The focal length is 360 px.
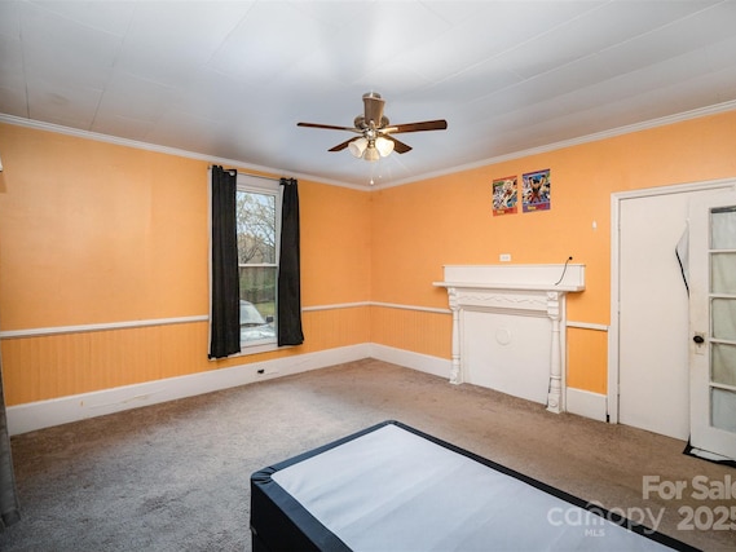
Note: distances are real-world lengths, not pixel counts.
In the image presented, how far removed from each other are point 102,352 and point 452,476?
3.46 meters

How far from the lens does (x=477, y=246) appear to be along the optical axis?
4367 millimetres

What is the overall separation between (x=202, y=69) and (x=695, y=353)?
411cm

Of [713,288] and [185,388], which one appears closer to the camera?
[713,288]

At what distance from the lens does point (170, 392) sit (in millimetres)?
3796

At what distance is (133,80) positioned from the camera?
241cm

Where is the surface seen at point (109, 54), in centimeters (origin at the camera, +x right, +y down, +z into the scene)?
(-154, -131, 212)

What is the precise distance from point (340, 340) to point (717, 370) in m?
4.00

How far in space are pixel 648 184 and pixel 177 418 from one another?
472cm

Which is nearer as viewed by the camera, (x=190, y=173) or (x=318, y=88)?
(x=318, y=88)

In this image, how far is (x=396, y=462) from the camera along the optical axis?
176cm

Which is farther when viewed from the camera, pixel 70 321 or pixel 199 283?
pixel 199 283

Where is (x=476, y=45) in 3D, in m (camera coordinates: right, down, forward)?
(0.61, -1.31, 2.06)

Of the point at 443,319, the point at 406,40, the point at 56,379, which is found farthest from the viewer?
the point at 443,319

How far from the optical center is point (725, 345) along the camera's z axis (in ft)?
9.03

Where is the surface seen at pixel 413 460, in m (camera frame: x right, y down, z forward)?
(0.22, 0.91, 1.77)

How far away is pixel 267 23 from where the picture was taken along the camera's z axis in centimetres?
185

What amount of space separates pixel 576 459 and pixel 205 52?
12.1 ft

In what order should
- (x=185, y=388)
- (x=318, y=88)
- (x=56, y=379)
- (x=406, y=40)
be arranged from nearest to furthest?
(x=406, y=40) → (x=318, y=88) → (x=56, y=379) → (x=185, y=388)

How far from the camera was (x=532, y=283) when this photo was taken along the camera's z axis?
3.83m

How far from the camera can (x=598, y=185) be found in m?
3.43

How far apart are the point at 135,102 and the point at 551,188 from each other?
3828mm

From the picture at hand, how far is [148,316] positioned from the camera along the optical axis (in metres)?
3.72
